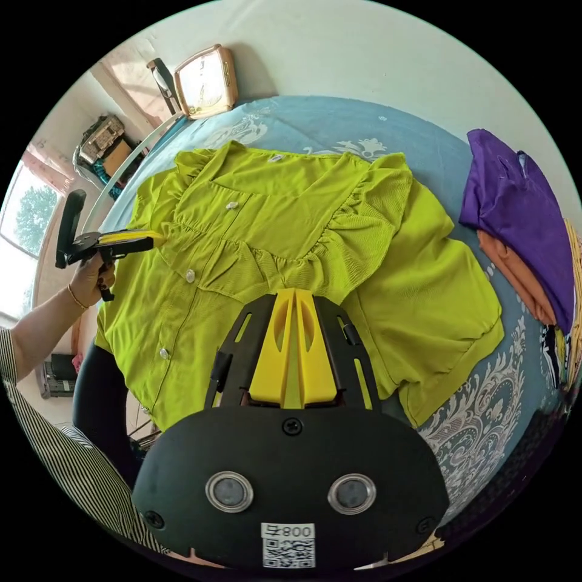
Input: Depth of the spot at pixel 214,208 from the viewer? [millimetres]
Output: Roughly 315 millimetres.
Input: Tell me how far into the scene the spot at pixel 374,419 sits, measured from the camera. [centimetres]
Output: Roughly 4.5 centimetres.
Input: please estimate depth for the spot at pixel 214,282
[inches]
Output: Close to 10.5 inches.
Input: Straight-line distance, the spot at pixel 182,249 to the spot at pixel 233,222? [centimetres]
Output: I get 12.8 centimetres.
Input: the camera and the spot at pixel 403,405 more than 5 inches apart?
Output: Yes
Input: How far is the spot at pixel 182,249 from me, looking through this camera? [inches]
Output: The depth is 12.1 inches.
